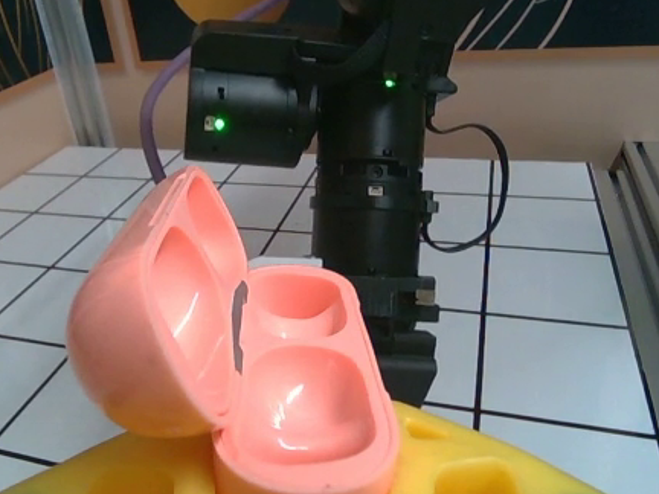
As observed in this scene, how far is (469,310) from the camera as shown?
18.68 inches

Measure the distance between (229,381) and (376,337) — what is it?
8.49 inches

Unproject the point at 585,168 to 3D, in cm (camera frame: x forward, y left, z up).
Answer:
(67.4, -27.7, 8.6)

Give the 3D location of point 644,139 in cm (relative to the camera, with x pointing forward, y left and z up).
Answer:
(72.2, -36.4, 12.6)

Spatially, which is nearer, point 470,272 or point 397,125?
point 397,125

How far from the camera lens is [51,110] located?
2.705 feet

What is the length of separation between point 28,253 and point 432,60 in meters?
0.479

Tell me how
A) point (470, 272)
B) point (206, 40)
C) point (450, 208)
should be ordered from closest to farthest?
point (206, 40) → point (470, 272) → point (450, 208)

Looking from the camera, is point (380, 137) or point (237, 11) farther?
point (237, 11)

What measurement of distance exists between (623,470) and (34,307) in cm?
45.6

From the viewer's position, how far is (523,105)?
2.411 ft

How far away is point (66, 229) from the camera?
633 millimetres

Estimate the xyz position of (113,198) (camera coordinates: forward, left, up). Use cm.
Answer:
(68.9, 25.4, 5.6)

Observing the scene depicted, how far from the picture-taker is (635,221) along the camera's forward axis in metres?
0.594

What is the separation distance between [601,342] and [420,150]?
0.729 ft

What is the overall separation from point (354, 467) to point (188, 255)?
0.032m

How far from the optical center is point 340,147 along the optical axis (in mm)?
303

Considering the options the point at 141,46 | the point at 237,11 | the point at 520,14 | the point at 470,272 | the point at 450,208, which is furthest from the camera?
the point at 141,46

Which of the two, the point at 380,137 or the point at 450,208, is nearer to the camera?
the point at 380,137

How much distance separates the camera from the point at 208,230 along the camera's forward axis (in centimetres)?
9.2

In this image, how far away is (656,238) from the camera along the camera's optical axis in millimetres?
553

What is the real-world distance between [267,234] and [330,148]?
29.9 centimetres

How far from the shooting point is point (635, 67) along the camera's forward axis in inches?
26.93
